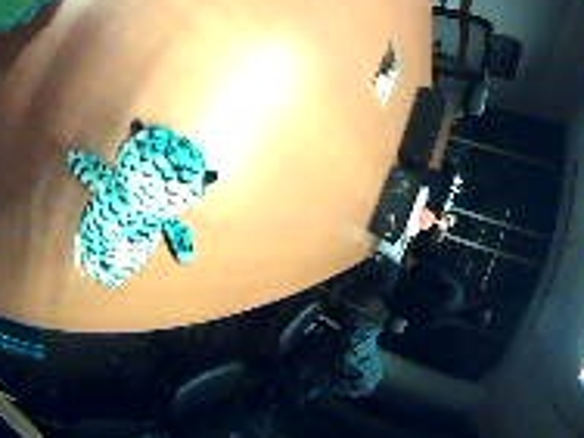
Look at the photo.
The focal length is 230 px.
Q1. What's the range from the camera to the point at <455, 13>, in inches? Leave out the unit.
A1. 30.7

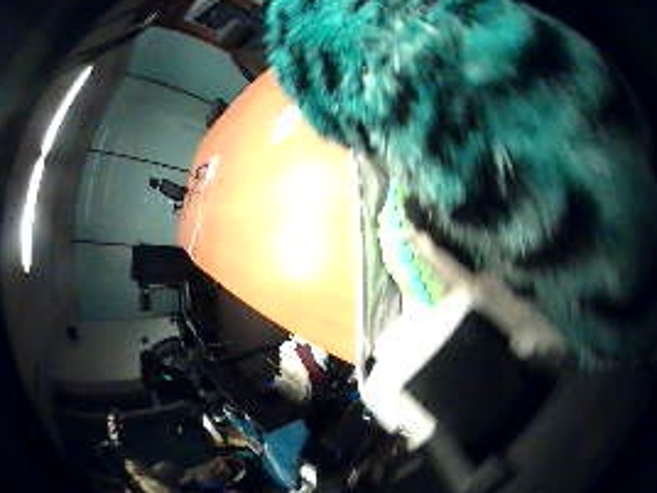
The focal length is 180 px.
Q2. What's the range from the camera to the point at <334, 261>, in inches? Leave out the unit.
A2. 16.7

